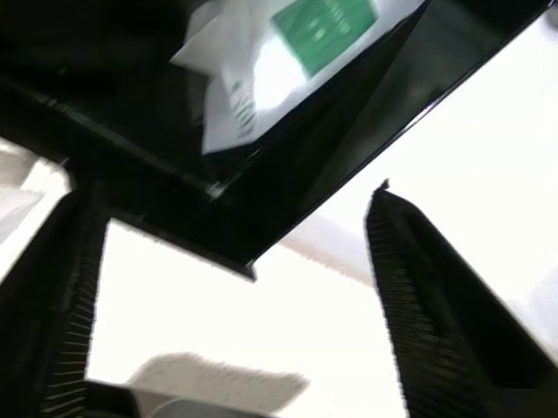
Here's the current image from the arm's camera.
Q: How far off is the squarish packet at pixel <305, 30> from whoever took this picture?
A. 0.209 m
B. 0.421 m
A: A
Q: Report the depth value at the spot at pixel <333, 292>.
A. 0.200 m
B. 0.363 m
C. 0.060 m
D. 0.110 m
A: B
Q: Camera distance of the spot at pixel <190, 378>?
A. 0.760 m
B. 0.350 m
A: B
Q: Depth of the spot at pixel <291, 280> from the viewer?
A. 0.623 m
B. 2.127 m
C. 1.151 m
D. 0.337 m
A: D
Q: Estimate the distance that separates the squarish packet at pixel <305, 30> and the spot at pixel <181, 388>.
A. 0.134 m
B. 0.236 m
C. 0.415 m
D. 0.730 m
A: B
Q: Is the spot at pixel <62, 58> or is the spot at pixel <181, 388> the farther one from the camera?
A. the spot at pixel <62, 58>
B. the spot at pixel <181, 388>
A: B
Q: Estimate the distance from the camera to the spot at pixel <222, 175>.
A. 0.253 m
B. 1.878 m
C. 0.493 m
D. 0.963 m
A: A
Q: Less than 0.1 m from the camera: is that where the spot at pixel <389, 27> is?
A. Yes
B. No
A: B
